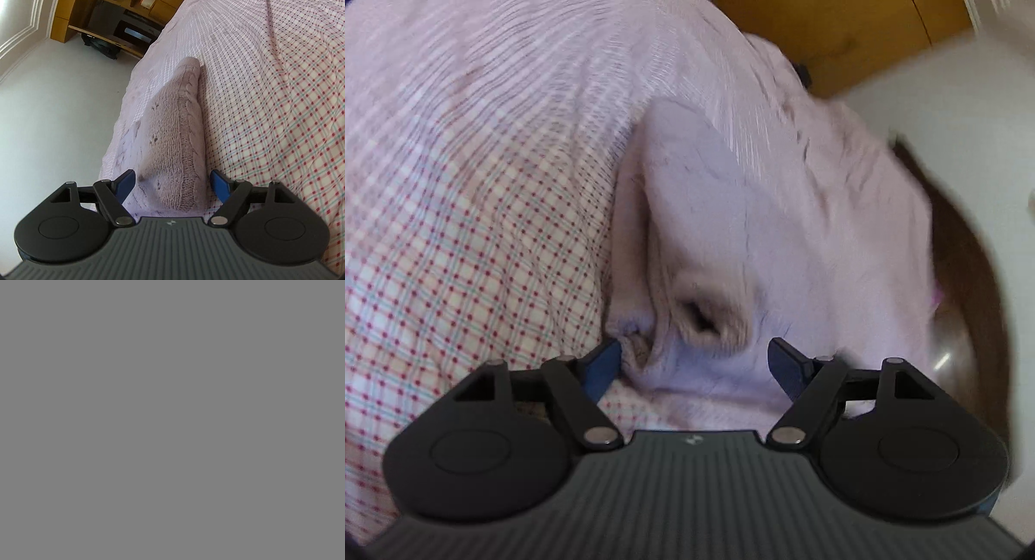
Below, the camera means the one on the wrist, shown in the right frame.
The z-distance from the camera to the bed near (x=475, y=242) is 12 centimetres.
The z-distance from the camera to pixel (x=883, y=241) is 109 centimetres.
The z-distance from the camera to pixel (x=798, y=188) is 58 centimetres.
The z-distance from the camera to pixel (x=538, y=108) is 17 centimetres.
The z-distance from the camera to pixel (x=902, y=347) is 78 centimetres.
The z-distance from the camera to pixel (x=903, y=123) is 197 centimetres.
